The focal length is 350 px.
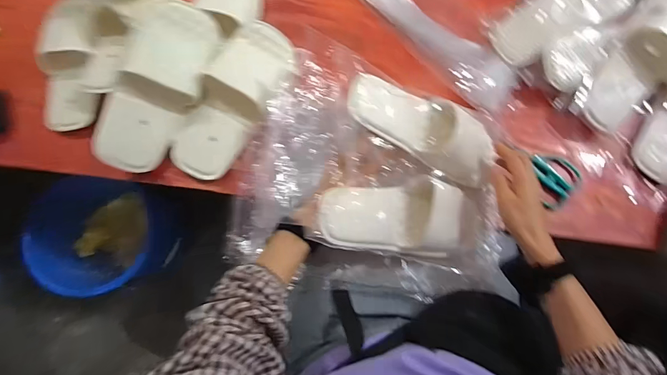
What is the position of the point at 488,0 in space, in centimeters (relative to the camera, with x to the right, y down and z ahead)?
(26.5, -31.8, 57.2)

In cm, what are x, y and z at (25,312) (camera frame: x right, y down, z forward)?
(-97.9, 40.3, 119.8)

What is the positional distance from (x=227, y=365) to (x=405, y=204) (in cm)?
30.1

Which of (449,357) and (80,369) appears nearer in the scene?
(449,357)

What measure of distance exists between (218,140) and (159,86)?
0.371 feet

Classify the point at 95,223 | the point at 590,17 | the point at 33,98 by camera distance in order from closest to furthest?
1. the point at 590,17
2. the point at 33,98
3. the point at 95,223

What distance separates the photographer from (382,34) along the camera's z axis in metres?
0.622

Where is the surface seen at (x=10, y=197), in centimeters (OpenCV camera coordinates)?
(-98.0, 3.1, 114.8)

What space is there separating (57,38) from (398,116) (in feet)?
1.901

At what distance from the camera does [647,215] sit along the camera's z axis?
20.67 inches

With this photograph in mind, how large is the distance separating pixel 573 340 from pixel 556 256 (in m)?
0.095

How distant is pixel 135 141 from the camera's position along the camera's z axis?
0.561m

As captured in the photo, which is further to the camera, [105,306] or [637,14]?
[105,306]

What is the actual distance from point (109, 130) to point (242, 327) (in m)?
0.374

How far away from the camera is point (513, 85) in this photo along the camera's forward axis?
55.5 cm

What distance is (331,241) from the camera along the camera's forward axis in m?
0.461

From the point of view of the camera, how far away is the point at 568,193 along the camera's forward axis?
544 mm

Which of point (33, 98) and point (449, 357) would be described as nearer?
point (449, 357)

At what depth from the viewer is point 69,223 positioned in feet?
2.912

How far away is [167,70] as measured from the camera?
1.888ft

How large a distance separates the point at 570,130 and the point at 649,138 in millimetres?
126

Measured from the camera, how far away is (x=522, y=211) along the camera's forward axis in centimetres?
42.7

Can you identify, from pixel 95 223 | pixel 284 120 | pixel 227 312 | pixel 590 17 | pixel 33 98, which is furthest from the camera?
pixel 95 223
